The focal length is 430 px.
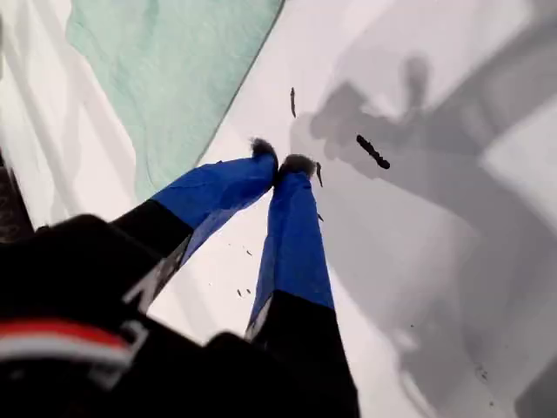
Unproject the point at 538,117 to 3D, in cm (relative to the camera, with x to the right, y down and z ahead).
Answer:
(6.7, -2.3, 11.0)

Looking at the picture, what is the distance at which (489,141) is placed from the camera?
0.396 ft

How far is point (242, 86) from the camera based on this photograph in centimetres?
19.1

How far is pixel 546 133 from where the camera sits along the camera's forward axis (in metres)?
0.110

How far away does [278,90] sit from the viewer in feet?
0.573

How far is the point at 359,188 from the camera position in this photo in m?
0.159

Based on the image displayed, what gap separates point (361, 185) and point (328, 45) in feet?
0.167

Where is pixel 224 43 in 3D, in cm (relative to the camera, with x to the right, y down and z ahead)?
(-2.2, -7.1, 18.4)

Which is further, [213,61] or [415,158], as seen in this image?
[213,61]

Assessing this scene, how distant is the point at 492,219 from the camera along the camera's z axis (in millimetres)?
127

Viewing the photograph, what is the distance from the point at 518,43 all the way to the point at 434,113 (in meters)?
0.028

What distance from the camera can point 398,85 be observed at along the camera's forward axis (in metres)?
0.136

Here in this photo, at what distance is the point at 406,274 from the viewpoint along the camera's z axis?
0.511ft

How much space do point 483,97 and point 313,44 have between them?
2.52 inches

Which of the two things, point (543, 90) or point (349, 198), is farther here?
point (349, 198)

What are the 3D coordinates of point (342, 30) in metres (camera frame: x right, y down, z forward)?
(0.022, -0.060, 0.145)

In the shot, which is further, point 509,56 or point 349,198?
point 349,198

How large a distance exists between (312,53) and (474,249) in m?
0.088

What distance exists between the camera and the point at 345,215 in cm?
16.8

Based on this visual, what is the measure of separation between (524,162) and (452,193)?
0.023m

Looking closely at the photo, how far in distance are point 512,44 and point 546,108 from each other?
1.8 cm
